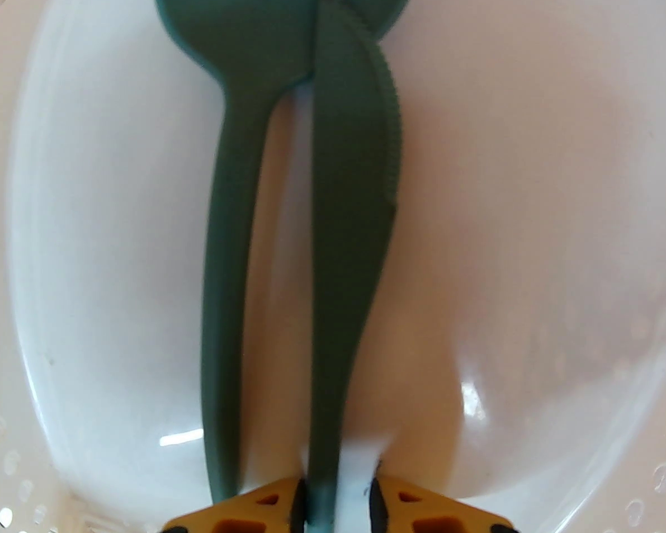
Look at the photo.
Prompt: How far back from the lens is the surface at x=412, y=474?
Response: About 8.0 cm

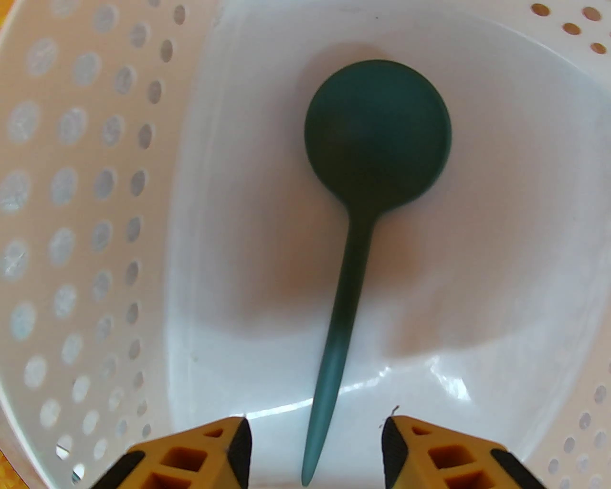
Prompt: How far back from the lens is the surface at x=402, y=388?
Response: About 11.3 cm

